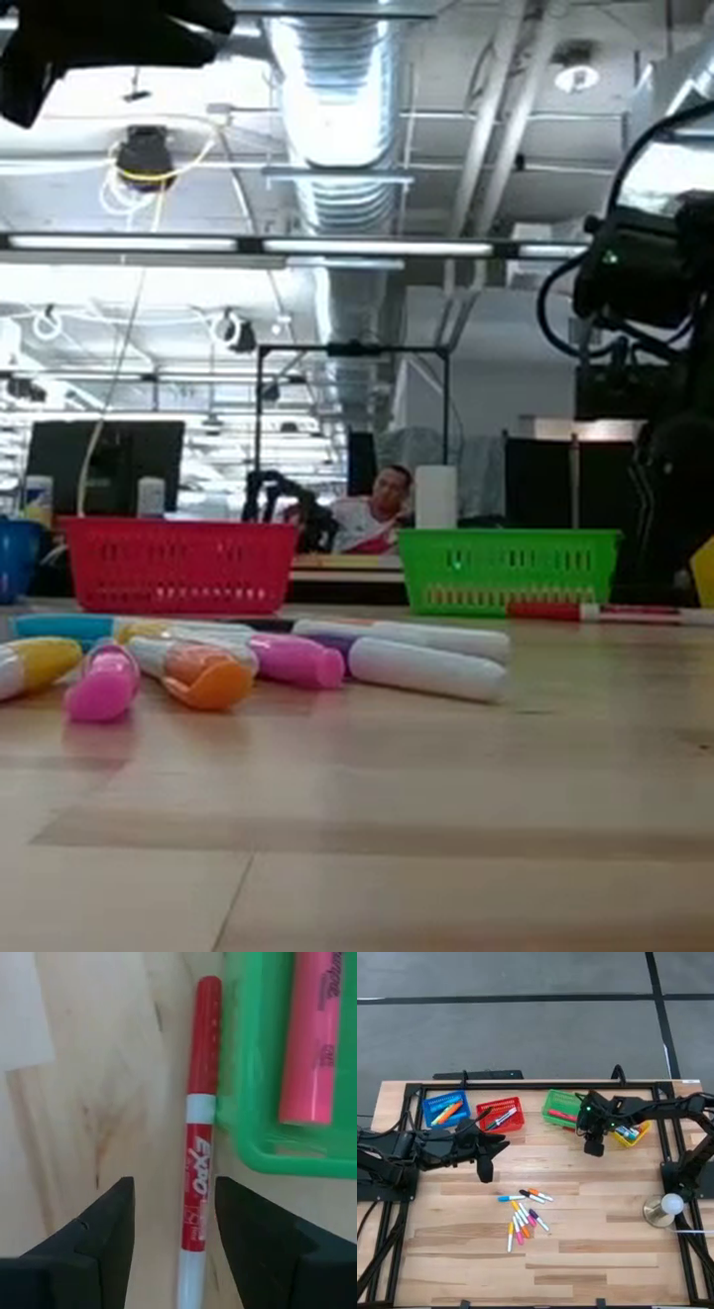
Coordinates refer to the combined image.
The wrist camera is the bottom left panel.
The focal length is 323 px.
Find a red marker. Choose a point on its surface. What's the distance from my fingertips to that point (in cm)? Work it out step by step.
Where the fingertips would meet: pixel (174, 1186), depth ~ 10.9 cm
Red marker: pixel (199, 1161), depth ~ 12.3 cm
Ahead = object depth - fingertip depth = 12.3 - 10.9 = 1.4 cm
Right of the fingertips ~ 1.1 cm
Down from the fingertips ~ -0.7 cm
Straight-line distance = sqrt(ahead**2 + right**2 + down**2) = sqrt(1.4**2 + 1.1**2 + (-0.7)**2) = 1.9 cm
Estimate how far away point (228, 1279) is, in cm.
13.1
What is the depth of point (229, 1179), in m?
0.10
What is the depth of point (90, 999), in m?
0.13
